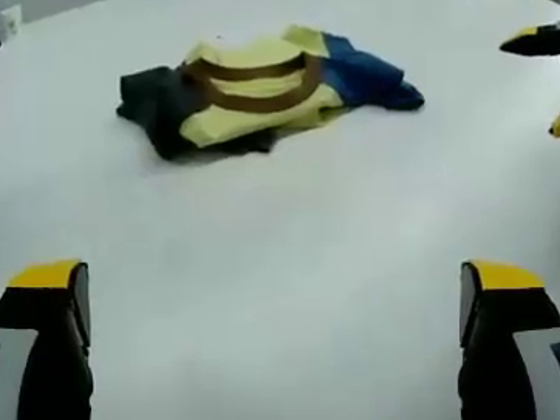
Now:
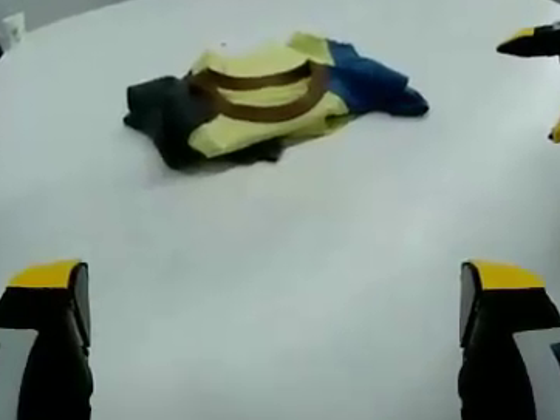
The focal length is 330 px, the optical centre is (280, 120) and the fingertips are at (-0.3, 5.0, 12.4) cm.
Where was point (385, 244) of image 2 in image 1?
[381, 239]
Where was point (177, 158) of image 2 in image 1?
[169, 148]
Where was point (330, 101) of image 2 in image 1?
[324, 93]
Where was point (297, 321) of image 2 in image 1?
[289, 316]
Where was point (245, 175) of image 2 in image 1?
[238, 166]
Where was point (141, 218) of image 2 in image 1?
[133, 208]
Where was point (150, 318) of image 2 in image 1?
[143, 311]
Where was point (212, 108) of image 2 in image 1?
[204, 99]
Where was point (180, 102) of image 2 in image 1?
[173, 92]
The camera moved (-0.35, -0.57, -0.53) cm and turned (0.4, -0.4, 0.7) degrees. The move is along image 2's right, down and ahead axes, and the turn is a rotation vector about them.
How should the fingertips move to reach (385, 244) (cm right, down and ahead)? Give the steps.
Match in image 1: (381, 239)
Lens distortion: too large to triangulate
Depth: about 22.1 cm
Right of the camera: about 7.8 cm
Down from the camera: about 9.2 cm
From the fingertips = (right, down, depth) - fingertips = (7.8, 9.2, 22.1) - (-0.3, 5.0, 12.4) = (8.1, 4.2, 9.7) cm
Would the fingertips close on that exact spot? no
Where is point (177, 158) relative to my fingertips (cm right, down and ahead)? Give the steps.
Match in image 1: (169, 148)
Lens distortion: small
With the camera's turn undone = (169, 148) rotated by (-0.4, 0.4, -0.7) degrees = (172, 152)
Disparity in y = 152 - 158 = -6 px, too small to triangulate
Depth: about 29.3 cm
Right of the camera: about -9.5 cm
Down from the camera: about 3.5 cm
From the fingertips = (right, down, depth) - fingertips = (-9.5, 3.5, 29.3) - (-0.3, 5.0, 12.4) = (-9.2, -1.5, 16.9) cm
Would the fingertips close on that exact spot? no
